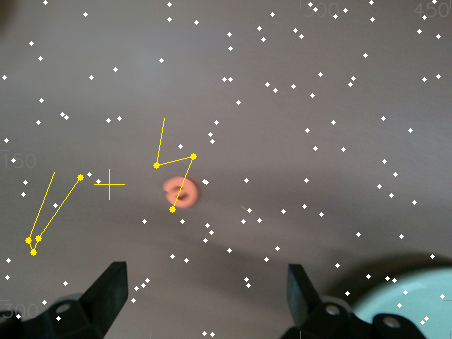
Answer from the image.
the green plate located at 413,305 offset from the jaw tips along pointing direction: 54 millimeters
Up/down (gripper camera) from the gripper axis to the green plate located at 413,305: down
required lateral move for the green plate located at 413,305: right
